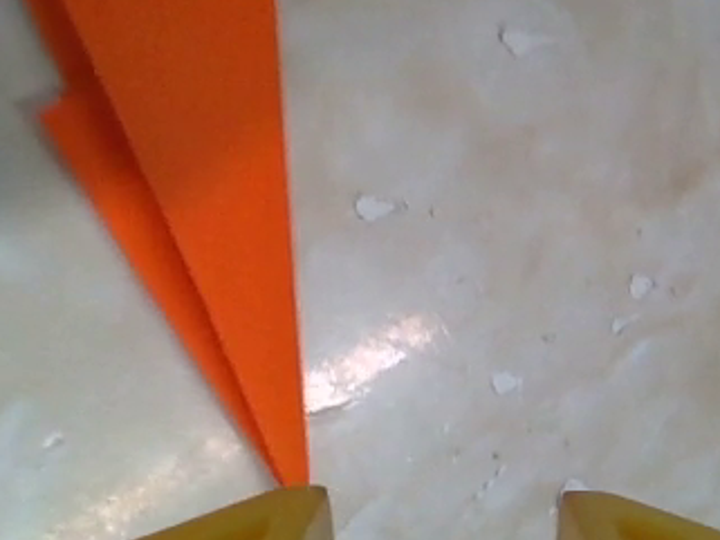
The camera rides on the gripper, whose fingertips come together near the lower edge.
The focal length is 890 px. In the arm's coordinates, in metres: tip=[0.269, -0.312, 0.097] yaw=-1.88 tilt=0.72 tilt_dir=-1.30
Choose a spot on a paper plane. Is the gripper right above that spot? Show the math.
Paper plane: pixel (162, 3)
Going straight down, the gripper lands at: (173, 365)
Error right in the image ≈ -0.002 m
Error up in the image ≈ 0.065 m
Image right, in the arm's axes = (cos(yaw), sin(yaw)) = (cos(-1.88), sin(-1.88)) = (-0.304, -0.953)
Image up, in the arm's axes = (-sin(yaw), cos(yaw)) = (0.953, -0.304)
Move = error right × image right + error up × image up = -0.002 × (-0.304, -0.953) + 0.065 × (0.953, -0.304) = (0.063, -0.018) m
New position = tip + move = (0.269, -0.312) + (0.063, -0.018) = (0.332, -0.330) m
Length of the move = √(0.063² + (-0.018)²) = 0.066 m
Lined up (within 0.02 m)? 0.066 ≥ 0.02, so no
